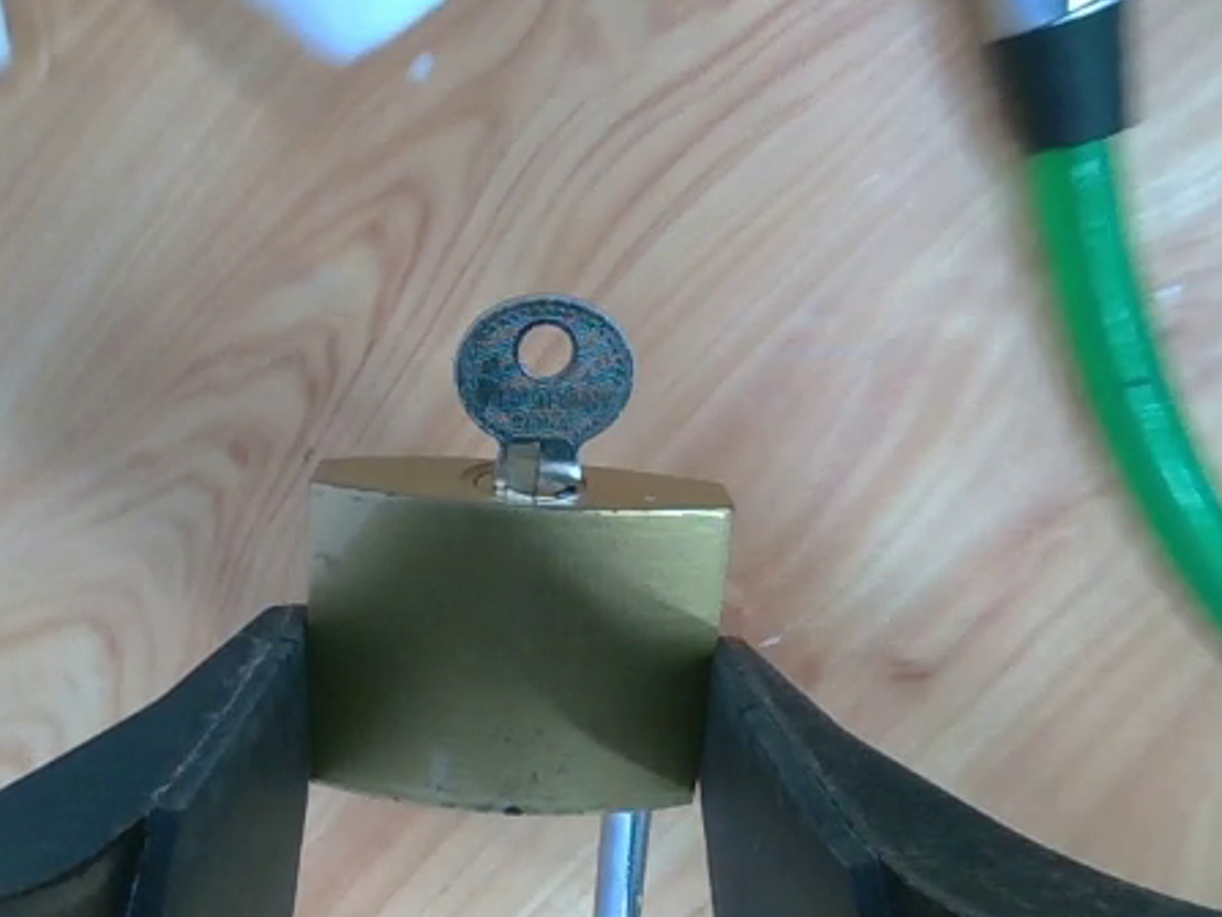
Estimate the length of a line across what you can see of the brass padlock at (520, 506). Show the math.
Physical size ~ 5.8 cm
Edge pixels: (510, 812), (528, 299)
Apparent size = sqrt((528 - 510)**2 + (812 - 299)**2) = 513 px
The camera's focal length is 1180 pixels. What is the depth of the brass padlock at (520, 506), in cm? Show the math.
Depth = focal length * physical size / apparent size = 1180 * 5.8 / 513 = 13.3 cm
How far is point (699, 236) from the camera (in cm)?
20.3
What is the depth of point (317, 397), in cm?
21.1
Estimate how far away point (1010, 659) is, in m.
0.220
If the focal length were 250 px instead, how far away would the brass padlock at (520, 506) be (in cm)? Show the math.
Depth = focal length * physical size / apparent size = 250 * 5.8 / 513 = 2.8 cm
